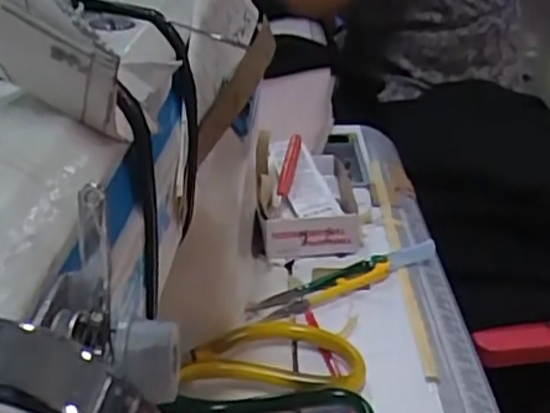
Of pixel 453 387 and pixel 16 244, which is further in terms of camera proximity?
pixel 453 387

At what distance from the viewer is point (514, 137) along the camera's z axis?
992 mm

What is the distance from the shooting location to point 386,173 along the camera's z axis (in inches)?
24.61

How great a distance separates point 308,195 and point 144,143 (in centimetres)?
37.4

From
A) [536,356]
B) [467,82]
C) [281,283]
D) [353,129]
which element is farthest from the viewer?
[467,82]

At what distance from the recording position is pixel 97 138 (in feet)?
0.506

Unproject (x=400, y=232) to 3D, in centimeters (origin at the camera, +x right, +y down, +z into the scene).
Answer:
(9.6, 2.0, 53.9)

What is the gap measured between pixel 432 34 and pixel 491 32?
110 millimetres

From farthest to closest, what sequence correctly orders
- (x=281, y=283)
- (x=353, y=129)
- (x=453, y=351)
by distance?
(x=353, y=129), (x=281, y=283), (x=453, y=351)

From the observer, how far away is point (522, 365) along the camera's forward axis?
0.879m

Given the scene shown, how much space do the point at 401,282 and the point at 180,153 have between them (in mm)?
291

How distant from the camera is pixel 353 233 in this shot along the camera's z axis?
1.653 ft

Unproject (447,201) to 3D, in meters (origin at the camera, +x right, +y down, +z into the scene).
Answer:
(0.231, -0.007, 0.944)

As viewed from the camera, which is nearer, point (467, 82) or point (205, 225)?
point (205, 225)

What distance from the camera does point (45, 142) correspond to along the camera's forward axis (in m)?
0.141

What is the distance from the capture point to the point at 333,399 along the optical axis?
37.1 centimetres

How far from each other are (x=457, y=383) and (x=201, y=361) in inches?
5.71

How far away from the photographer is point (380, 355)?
16.18 inches

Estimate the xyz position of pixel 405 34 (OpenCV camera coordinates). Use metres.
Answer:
(0.232, -0.307, 1.252)

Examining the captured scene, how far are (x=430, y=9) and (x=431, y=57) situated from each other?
86 mm

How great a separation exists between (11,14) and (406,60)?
1.189 meters

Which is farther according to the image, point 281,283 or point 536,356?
point 536,356

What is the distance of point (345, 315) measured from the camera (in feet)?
1.462
